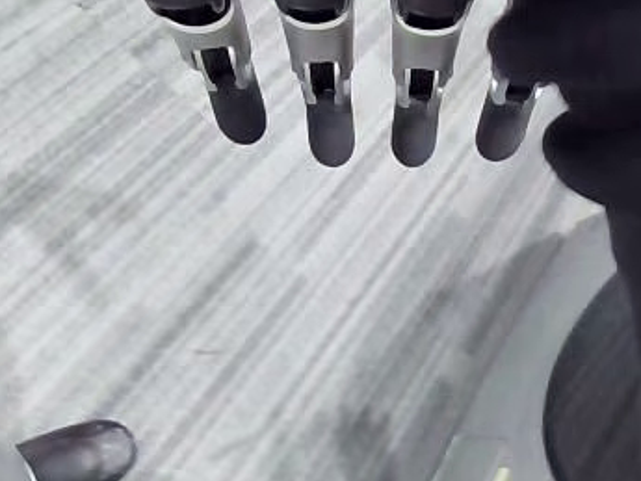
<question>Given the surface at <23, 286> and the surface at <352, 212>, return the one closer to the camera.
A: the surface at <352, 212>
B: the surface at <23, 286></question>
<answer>B</answer>
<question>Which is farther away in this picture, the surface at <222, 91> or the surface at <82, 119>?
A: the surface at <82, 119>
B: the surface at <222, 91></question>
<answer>A</answer>
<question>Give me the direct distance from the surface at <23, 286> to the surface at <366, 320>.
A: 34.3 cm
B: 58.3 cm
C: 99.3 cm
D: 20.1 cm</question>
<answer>A</answer>
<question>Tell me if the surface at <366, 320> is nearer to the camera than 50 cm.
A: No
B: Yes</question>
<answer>A</answer>
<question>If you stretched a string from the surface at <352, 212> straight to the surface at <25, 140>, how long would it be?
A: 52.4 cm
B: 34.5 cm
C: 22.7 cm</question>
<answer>B</answer>
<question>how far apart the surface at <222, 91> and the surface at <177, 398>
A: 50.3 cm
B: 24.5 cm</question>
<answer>A</answer>
